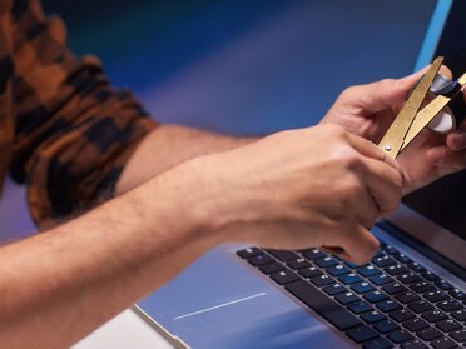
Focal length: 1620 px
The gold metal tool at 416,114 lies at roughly 107.3cm from the camera.
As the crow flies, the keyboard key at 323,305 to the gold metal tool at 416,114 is 14.0cm.
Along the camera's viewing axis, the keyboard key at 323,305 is 106.7cm out.
